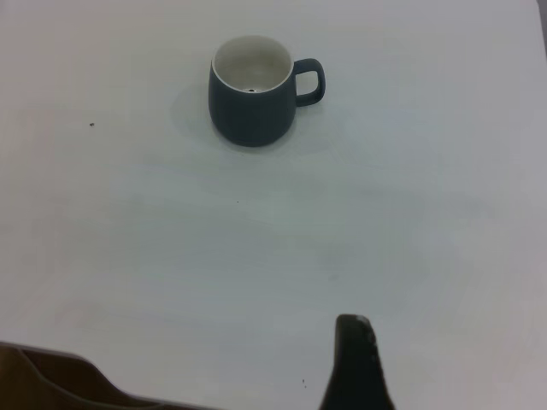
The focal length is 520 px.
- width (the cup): 10.0 centimetres
